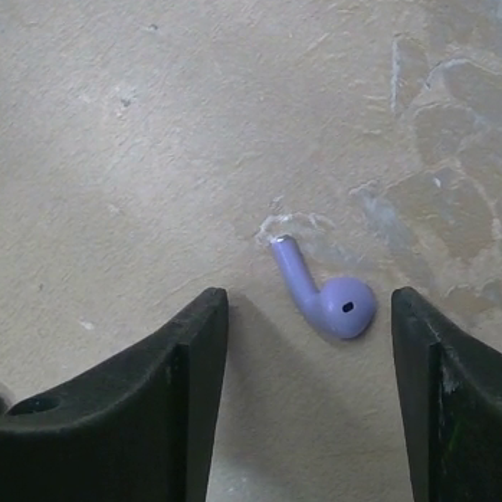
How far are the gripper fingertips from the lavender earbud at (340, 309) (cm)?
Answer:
0.9 cm
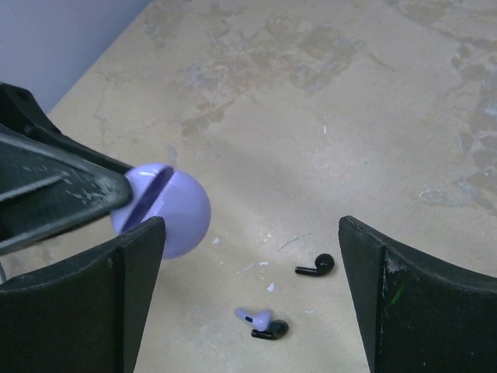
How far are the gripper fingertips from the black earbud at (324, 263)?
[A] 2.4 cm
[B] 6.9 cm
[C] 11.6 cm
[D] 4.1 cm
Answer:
[C]
